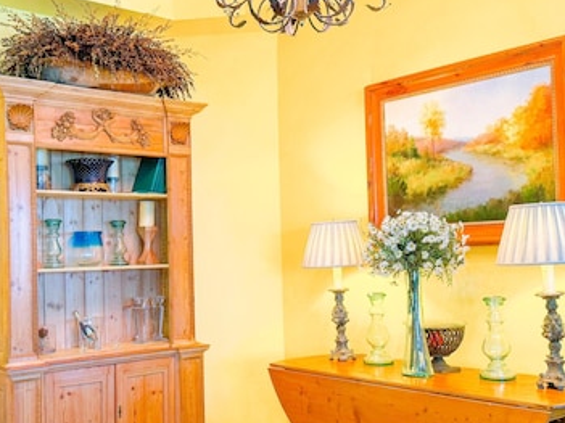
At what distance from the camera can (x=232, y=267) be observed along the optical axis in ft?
14.5

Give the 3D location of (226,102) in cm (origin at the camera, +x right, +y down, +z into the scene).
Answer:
(-37, -70, 447)

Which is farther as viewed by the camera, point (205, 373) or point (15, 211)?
point (205, 373)

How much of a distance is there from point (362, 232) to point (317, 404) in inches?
43.2

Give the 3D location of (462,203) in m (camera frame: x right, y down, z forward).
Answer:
(0.88, -0.04, 3.54)

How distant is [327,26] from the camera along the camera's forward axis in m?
2.64

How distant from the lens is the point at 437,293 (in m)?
3.67

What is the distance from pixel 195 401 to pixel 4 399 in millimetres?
1100

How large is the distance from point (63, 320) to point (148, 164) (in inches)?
40.2

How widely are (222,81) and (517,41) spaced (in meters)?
1.82

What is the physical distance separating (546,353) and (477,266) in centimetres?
50

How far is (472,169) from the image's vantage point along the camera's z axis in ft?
11.5

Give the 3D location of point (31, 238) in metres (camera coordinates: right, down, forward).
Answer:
(-1.28, 0.14, 3.42)

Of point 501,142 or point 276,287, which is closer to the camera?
point 501,142

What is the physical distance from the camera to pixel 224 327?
439 centimetres

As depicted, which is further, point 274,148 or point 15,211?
point 274,148

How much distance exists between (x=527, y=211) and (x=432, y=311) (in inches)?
37.0

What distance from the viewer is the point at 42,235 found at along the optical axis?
12.1ft

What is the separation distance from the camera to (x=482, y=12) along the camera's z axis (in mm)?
3541

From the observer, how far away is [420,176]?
146 inches

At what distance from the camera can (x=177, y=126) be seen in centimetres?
398
